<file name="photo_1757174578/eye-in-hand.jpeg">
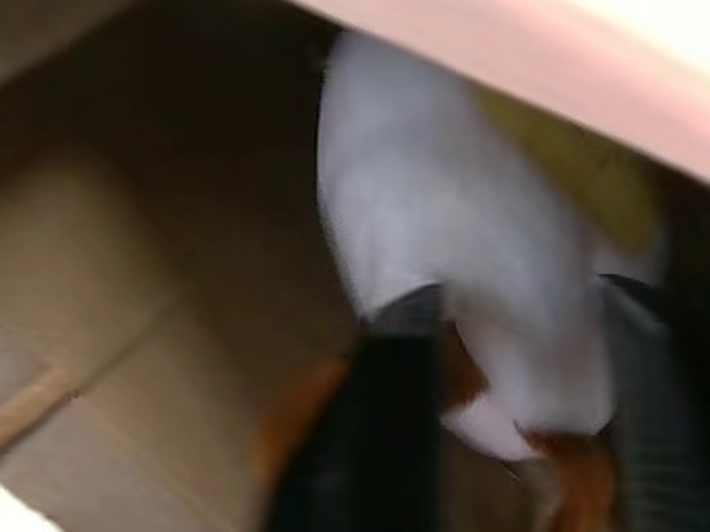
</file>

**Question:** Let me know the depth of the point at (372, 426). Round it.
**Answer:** 7 centimeters.

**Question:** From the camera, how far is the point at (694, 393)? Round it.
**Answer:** 7 centimeters.

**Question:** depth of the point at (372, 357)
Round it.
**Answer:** 9 centimeters.

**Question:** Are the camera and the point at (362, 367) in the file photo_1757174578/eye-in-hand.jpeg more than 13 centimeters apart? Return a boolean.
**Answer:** False

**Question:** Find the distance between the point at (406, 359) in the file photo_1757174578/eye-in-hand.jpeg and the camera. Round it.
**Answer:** 9 centimeters.

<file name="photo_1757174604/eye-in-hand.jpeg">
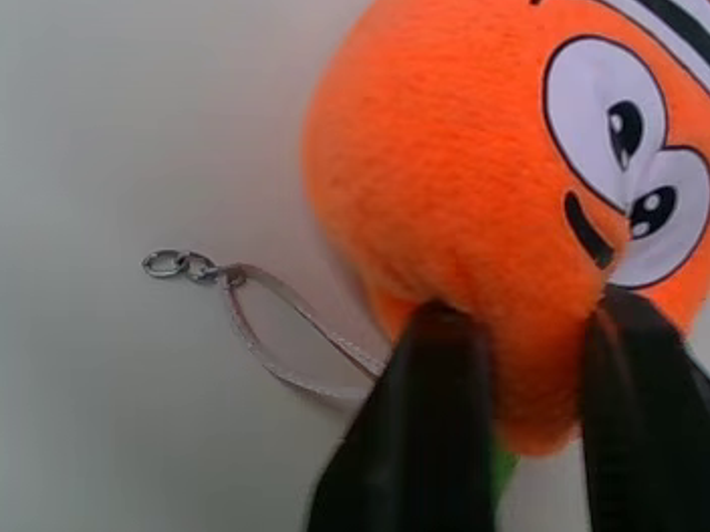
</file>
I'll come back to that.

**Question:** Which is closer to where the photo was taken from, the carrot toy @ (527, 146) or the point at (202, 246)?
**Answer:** The carrot toy @ (527, 146).

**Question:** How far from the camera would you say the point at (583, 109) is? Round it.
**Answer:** 9 centimeters.

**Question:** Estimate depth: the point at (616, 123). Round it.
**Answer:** 10 centimeters.

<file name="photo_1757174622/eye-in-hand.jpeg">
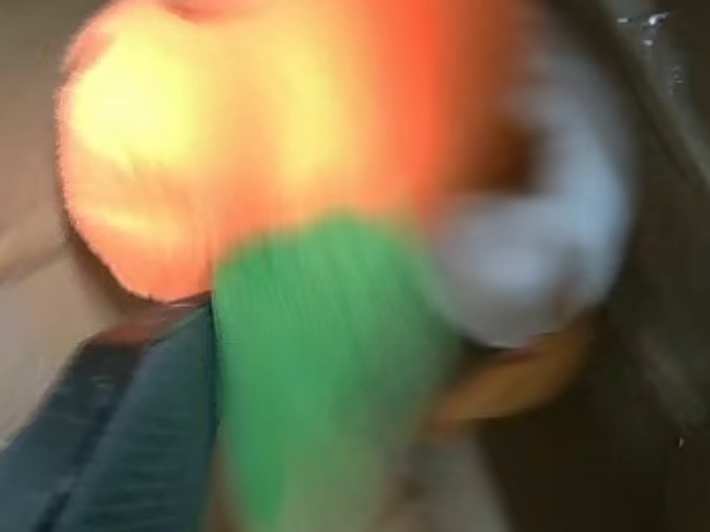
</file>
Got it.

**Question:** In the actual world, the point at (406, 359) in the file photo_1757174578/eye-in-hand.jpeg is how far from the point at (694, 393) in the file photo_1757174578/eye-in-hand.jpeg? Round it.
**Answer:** 3 centimeters.

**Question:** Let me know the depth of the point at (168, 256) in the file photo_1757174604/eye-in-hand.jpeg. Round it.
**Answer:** 12 centimeters.

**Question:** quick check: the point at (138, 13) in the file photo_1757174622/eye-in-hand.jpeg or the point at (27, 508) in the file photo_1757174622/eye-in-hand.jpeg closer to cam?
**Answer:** The point at (27, 508) in the file photo_1757174622/eye-in-hand.jpeg.

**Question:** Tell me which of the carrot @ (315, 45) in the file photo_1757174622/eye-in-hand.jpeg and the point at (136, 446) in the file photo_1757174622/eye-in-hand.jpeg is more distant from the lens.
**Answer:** The carrot @ (315, 45) in the file photo_1757174622/eye-in-hand.jpeg.

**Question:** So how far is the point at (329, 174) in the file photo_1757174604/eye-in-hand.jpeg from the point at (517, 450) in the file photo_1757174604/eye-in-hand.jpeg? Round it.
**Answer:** 4 centimeters.

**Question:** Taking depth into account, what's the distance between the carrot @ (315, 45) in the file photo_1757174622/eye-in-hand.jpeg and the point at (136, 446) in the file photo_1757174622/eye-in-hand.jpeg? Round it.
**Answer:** 6 centimeters.

